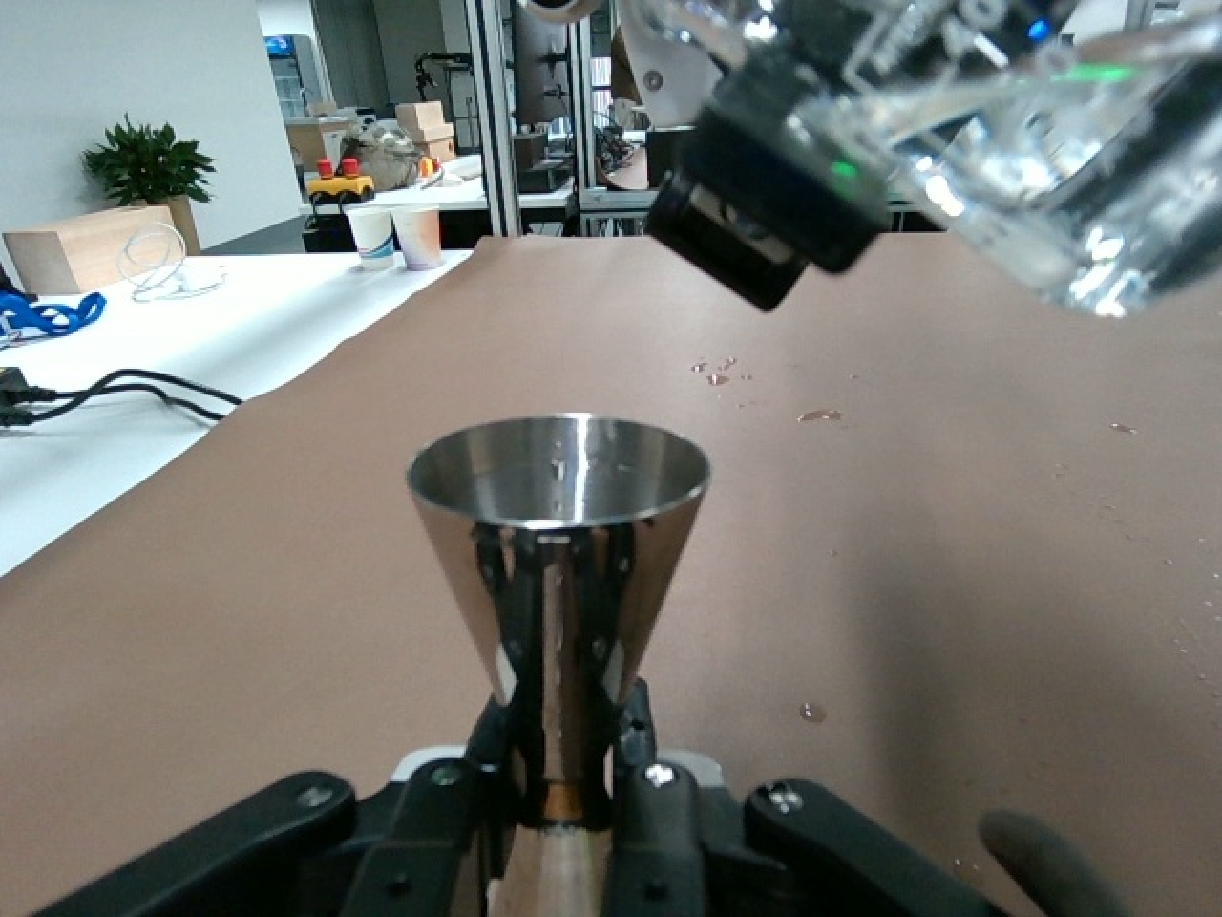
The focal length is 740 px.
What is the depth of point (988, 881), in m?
0.23
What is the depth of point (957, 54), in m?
0.15
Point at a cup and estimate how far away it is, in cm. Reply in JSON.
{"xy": [417, 220], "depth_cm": 109.7}
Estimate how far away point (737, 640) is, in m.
0.34
